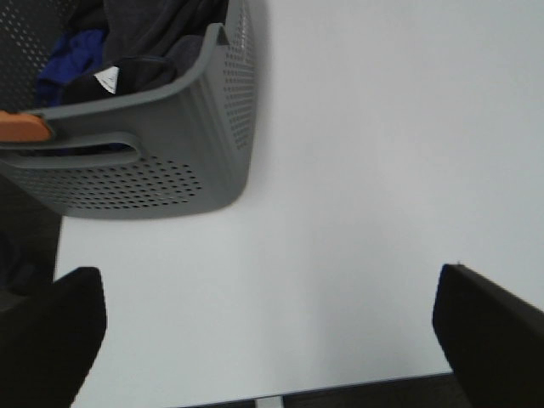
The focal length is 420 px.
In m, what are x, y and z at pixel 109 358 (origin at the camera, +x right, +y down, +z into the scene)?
(-0.150, 0.161, 0.393)

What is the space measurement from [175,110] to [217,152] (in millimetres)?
72

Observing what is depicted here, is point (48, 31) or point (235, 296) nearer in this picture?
point (235, 296)

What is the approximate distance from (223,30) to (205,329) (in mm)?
266

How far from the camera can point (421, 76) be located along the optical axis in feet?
1.718

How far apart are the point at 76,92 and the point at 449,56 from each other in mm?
439

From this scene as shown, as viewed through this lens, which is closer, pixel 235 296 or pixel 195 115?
pixel 195 115

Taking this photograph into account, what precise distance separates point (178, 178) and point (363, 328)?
21.4 cm

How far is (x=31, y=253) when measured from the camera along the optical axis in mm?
1392

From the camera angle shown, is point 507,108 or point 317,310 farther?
point 507,108

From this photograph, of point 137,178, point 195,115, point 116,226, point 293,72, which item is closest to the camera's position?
point 195,115

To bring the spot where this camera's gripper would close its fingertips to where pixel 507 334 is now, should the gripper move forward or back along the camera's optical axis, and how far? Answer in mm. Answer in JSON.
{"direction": "back", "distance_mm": 30}

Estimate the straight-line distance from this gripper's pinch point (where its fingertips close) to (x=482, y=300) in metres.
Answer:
0.054

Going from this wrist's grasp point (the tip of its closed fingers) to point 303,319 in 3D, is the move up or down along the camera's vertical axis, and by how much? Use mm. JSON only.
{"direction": "down", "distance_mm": 91}

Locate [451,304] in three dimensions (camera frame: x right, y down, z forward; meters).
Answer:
(0.048, 0.032, 0.112)

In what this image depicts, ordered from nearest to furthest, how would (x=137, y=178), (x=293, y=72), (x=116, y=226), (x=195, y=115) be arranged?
(x=195, y=115)
(x=137, y=178)
(x=116, y=226)
(x=293, y=72)

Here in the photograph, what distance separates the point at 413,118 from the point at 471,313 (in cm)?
41.8

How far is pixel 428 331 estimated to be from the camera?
367 millimetres

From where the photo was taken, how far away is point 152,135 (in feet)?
1.073

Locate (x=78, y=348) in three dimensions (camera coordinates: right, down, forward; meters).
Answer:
(-0.048, 0.041, 0.105)

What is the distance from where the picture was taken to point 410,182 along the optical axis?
0.445 meters

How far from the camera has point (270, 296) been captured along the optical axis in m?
0.402

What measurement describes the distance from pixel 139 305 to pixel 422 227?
0.949ft

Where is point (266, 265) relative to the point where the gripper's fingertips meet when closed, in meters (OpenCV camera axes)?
(-0.004, 0.048, 0.298)

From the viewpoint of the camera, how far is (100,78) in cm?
42.1

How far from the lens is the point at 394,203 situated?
0.435m

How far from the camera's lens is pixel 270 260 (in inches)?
16.56
